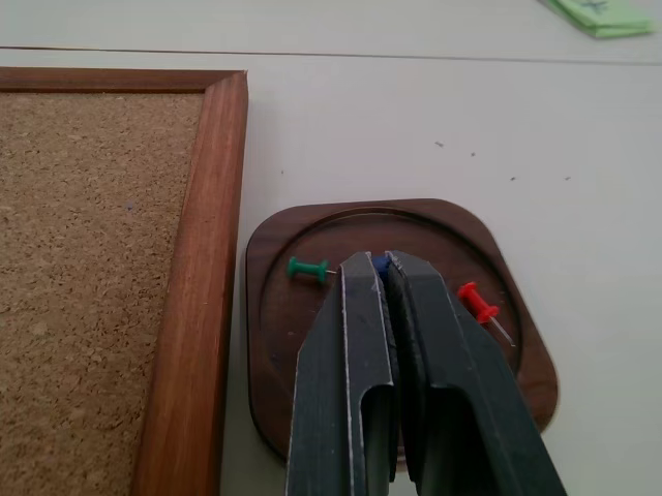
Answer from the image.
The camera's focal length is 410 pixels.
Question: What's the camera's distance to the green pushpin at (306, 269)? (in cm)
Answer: roughly 13.7 cm

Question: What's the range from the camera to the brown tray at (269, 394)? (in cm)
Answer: roughly 11.2 cm

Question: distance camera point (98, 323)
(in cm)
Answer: roughly 12.0 cm

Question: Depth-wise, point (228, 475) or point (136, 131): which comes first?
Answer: point (228, 475)

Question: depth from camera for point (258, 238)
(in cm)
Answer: roughly 14.4 cm

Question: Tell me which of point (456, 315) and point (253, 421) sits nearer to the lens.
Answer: point (456, 315)

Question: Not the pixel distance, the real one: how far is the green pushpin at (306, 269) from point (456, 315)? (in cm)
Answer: roughly 7.4 cm

